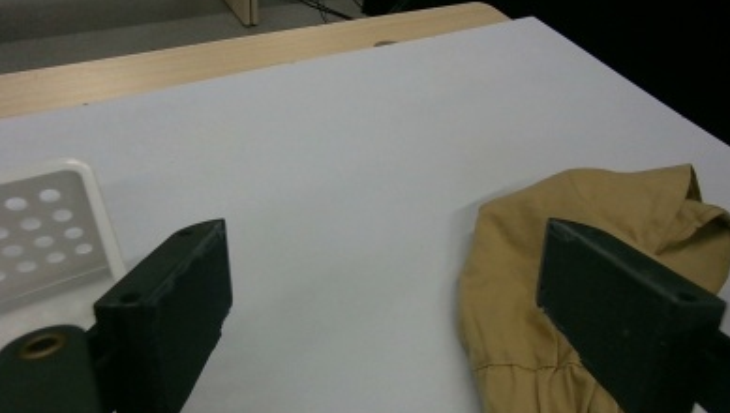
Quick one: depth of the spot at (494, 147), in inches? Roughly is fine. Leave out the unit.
16
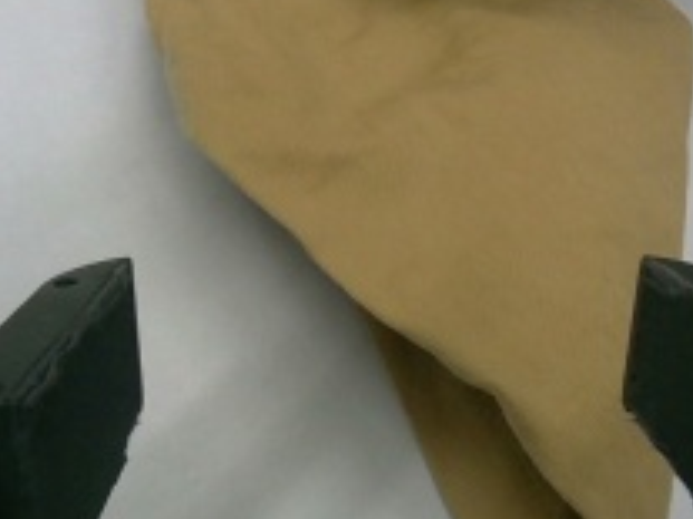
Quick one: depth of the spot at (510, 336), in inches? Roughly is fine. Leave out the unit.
7
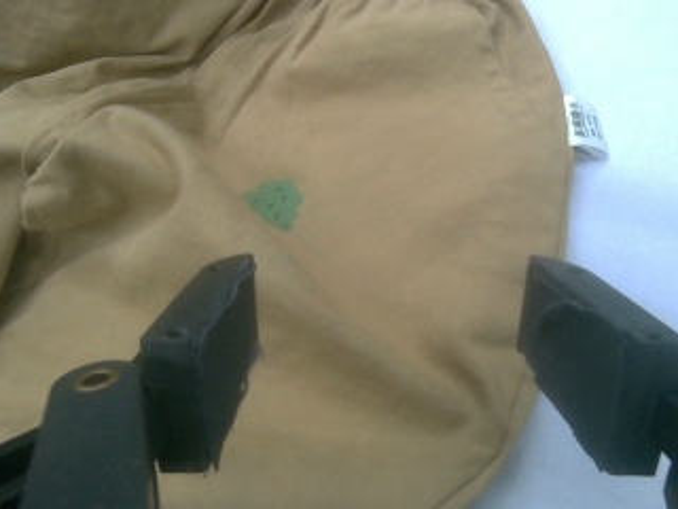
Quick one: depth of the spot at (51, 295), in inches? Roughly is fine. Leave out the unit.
7
